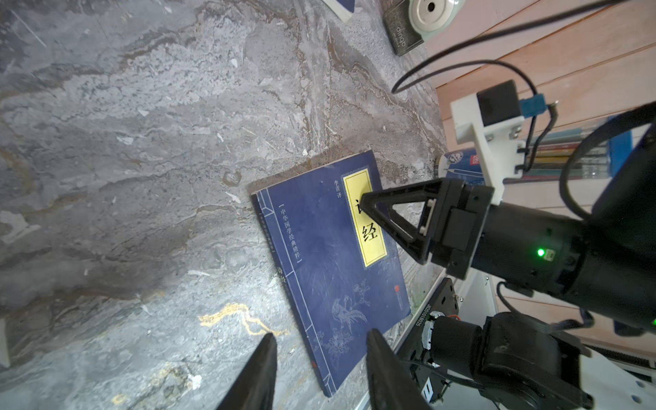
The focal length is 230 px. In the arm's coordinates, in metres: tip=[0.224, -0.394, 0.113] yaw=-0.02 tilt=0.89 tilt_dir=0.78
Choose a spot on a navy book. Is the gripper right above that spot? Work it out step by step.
Navy book: pixel (336, 257)
Going straight down, the gripper lands at: (237, 297)
Gap right in the picture ≈ 0.088 m
Gap up in the picture ≈ 0.023 m
Picture right, in the arm's axes = (cos(yaw), sin(yaw)) = (cos(-0.02), sin(-0.02)) = (1.000, -0.020)
Picture up, in the arm's axes = (-sin(yaw), cos(yaw)) = (0.020, 1.000)
Move = gap right · picture right + gap up · picture up = 0.088 · (1.000, -0.020) + 0.023 · (0.020, 1.000) = (0.088, 0.021) m
New position = tip + move = (0.224, -0.394) + (0.088, 0.021) = (0.312, -0.373) m
Distance to move = √(0.088² + 0.021²) = 0.090 m
Lined up (within 0.02 m)? 0.090 ≥ 0.02, so no
